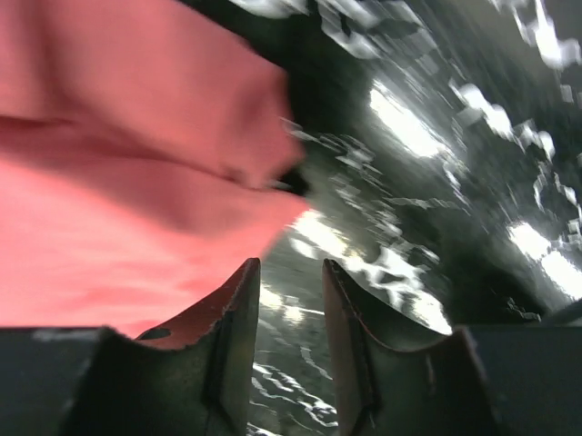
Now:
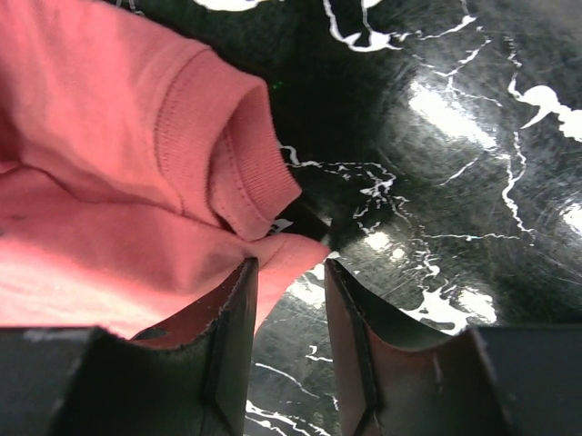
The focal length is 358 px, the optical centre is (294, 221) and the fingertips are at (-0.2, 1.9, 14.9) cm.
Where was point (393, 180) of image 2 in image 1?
[361, 150]
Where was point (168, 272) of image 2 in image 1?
[178, 214]
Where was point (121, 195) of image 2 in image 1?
[147, 148]
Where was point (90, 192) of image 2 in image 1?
[122, 144]
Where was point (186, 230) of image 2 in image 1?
[197, 179]
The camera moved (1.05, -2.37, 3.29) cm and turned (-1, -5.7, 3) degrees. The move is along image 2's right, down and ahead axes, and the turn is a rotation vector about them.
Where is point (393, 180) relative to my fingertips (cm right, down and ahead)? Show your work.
Same point in image 1: (361, 150)
Lens distortion: small
Without the rotation = (361, 150) rotated by (1, 5.7, -3) degrees = (395, 137)
Parallax in y = 137 - 180 = -43 px
Pixels from centre = 137 - 221 = -84 px
Depth = (focal length × move down - pixels from centre × move ahead) / parallax = (358 × (-2.37) - (-84) × 3.29) / (-43) = (-848.46 - (-276.36)) / (-43) = -572.1 / (-43) = 13.3 cm
Right of the camera = (x - centre x) × depth / focal length = (393 - 294) × 13.3 / 358 = 3.7 cm
Down from the camera = (y - centre y) × depth / focal length = (180 - 221) × 13.3 / 358 = -1.5 cm
Offset = (right, down, depth) - fingertips = (3.7, -1.5, 13.3) - (-0.2, 1.9, 14.9) = (3.9, -3.4, -1.6) cm
Is that point where the fingertips would close? no
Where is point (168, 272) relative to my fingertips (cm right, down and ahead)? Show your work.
Same point in image 1: (178, 214)
Lens distortion: small
Without the rotation = (178, 214) rotated by (1, 5.7, -3) degrees = (216, 213)
Parallax in y = 213 - 272 = -59 px
Pixels from centre = 213 - 221 = -8 px
Depth = (focal length × move down - pixels from centre × move ahead) / parallax = (358 × (-2.37) - (-8) × 3.29) / (-59) = (-848.46 - (-26.32)) / (-59) = -822.14 / (-59) = 13.9 cm
Right of the camera = (x - centre x) × depth / focal length = (168 - 294) × 13.9 / 358 = -4.9 cm
Down from the camera = (y - centre y) × depth / focal length = (272 - 221) × 13.9 / 358 = 2.0 cm
Offset = (right, down, depth) - fingertips = (-4.9, 2.0, 13.9) - (-0.2, 1.9, 14.9) = (-4.7, 0.1, -1.0) cm
Is that point where the fingertips would close? maybe
